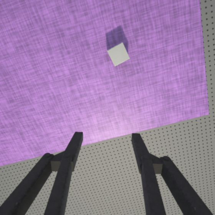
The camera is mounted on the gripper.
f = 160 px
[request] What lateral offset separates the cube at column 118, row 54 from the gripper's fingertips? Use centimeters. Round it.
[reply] 2 centimeters to the right
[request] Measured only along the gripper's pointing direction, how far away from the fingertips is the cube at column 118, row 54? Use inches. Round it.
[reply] approx. 7 inches
